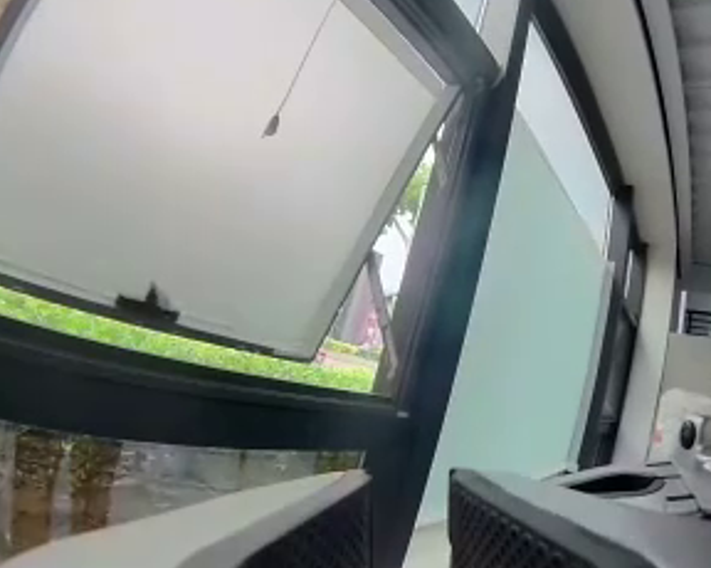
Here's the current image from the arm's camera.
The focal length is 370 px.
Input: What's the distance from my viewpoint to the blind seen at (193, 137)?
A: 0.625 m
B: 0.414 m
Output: A
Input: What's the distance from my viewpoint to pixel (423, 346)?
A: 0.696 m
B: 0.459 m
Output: A
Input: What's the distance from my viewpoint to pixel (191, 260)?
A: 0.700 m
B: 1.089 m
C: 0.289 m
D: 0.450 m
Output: A
